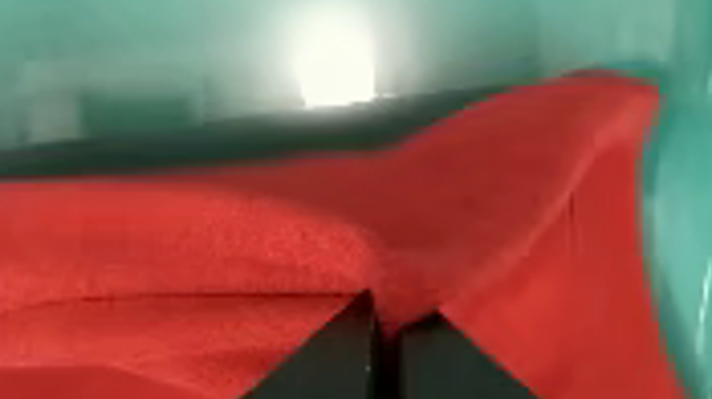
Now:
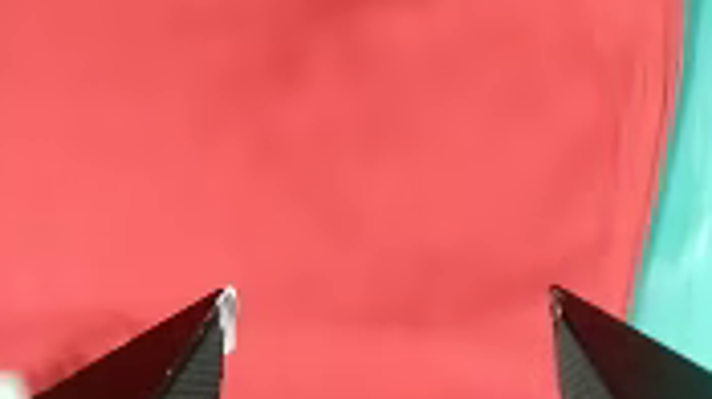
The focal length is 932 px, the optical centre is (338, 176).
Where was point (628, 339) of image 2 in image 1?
on the gripper
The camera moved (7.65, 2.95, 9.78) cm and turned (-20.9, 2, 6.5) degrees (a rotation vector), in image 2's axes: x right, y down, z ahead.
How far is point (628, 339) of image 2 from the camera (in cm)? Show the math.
Same point in image 1: it moves with the camera, so can't triangulate
Depth by eye ≈ 14.5 cm
